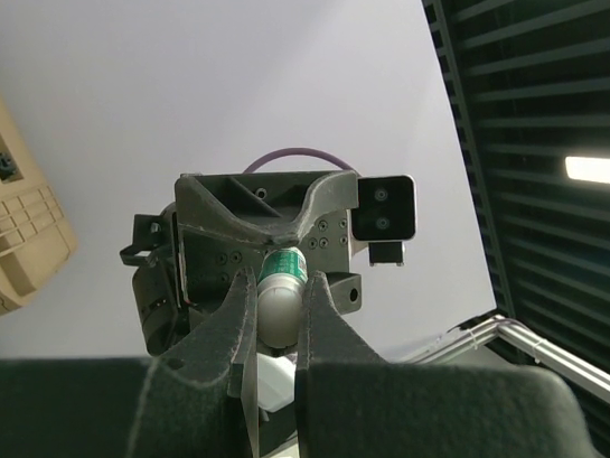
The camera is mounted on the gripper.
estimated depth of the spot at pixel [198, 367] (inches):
3
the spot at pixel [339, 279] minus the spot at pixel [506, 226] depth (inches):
-102
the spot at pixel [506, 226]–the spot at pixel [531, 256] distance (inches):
9
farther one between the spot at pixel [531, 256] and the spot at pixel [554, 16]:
spot at pixel [531, 256]
